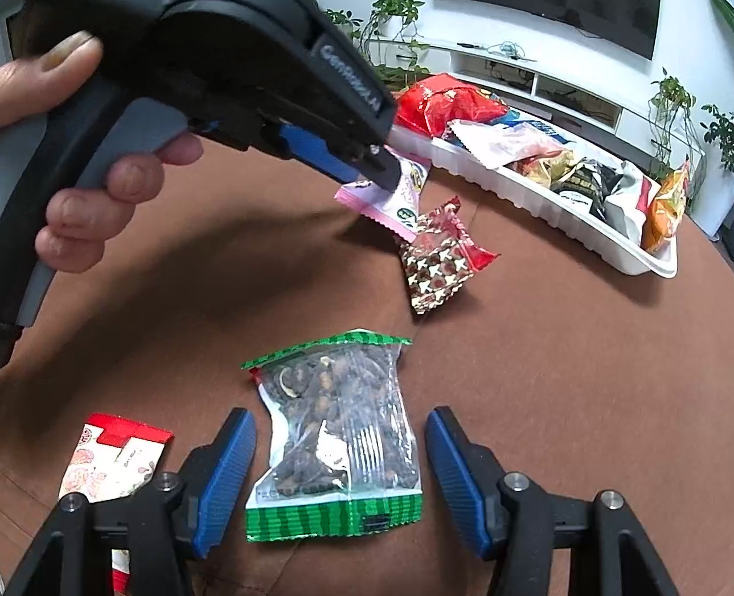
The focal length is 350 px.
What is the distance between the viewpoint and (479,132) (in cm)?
23.6

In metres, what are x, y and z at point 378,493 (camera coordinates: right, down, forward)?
(0.005, 0.059, 0.094)

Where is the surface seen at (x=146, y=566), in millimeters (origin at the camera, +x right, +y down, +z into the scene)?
(-41, 50, 41)

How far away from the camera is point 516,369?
0.152m

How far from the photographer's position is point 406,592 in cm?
8.6

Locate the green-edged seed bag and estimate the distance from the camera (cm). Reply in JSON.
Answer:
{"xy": [339, 442], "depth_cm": 10.2}

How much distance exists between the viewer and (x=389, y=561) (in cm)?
9.4

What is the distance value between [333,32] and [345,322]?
12.5 cm

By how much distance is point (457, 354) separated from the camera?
0.156 metres

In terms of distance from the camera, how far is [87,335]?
151 millimetres

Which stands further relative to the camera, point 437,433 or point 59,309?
point 59,309

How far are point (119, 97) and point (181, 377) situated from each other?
120 millimetres

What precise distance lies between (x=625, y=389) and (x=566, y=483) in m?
0.069

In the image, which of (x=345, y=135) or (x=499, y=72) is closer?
(x=345, y=135)

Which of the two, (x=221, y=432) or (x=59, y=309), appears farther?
(x=59, y=309)

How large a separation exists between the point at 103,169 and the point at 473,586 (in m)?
0.183

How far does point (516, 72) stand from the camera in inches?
67.45

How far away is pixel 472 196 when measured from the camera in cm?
25.5
